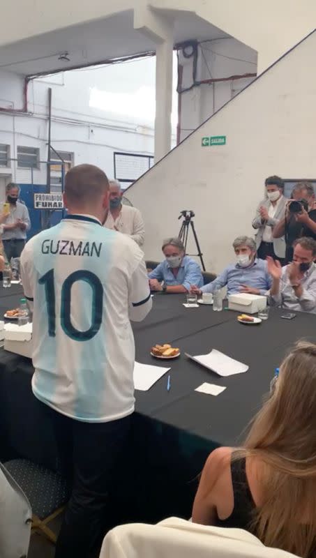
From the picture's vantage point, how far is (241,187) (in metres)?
5.38

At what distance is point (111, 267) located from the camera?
144 cm

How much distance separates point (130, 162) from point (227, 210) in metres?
3.24

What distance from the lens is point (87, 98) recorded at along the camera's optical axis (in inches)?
397

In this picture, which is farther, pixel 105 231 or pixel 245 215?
pixel 245 215

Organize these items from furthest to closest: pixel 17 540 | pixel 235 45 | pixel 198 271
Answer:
pixel 235 45, pixel 198 271, pixel 17 540

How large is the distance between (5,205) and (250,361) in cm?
402

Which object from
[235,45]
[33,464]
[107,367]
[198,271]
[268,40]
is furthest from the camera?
[235,45]

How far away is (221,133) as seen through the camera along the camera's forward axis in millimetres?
5469

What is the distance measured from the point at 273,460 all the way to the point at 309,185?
4.23 m

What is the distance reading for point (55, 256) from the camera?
1487 millimetres

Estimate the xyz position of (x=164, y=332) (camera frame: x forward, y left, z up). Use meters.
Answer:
(2.58, -0.04, -0.30)

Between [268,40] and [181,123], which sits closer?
[268,40]

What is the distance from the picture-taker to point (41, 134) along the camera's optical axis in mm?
9312

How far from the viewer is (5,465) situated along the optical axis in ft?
5.97

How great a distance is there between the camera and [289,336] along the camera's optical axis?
8.30ft

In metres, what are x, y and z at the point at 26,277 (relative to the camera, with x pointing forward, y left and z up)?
(1.61, 0.47, 0.01)

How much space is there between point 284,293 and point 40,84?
25.7 feet

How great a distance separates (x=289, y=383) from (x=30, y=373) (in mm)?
1248

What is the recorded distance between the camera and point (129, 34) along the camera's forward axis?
253 inches

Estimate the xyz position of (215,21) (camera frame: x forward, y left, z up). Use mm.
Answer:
(5551, -700, 3146)

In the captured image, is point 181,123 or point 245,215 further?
point 181,123

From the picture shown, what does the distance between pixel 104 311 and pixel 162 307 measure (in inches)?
68.7
